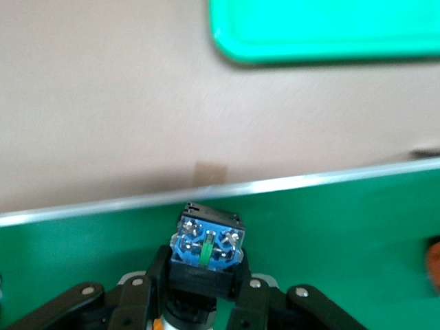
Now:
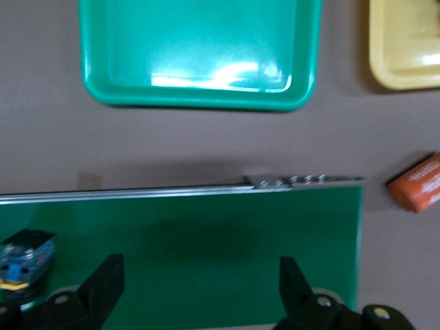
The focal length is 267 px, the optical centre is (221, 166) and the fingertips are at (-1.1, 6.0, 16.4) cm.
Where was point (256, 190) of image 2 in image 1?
out of view
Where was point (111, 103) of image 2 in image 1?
[244, 62]
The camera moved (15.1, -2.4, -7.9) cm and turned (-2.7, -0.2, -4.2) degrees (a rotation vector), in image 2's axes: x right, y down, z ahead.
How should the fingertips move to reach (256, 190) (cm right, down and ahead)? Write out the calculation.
Same point in image 1: out of view, so can't triangulate
Depth ~ 26.3 cm
Right of the camera = (x - centre x) * depth / focal length = (256 - 221) * 26.3 / 267 = 3.4 cm
Down from the camera = (y - centre y) * depth / focal length = (190 - 166) * 26.3 / 267 = 2.4 cm
Offset = (right, down, depth) - fingertips = (3.4, 2.4, 26.3) - (-1.1, 6.0, 16.4) = (4.5, -3.6, 9.9) cm
Would closing now pinch that exact spot? no
